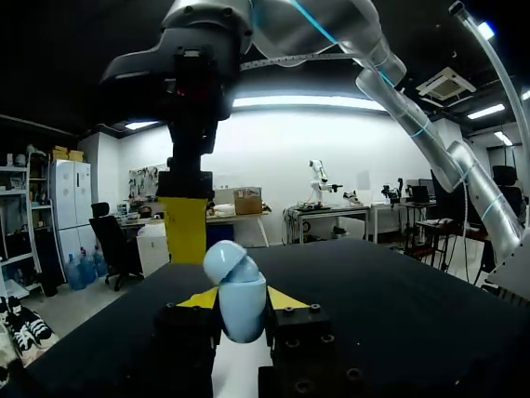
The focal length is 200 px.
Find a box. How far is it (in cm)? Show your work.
Pixel: (247, 198)
Opposite edges: (234, 201), (262, 199)
Size in pixels = √((262 - 234)² + (201 - 199)²) = 28 px
True size ≈ 36.1 cm
Distance from the camera = focal length · true size / size in pixels = 200 · 36.1 / 28 = 257.9 cm
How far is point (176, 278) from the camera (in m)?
0.446
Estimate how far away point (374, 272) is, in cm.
35.1
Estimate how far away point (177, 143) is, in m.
0.099
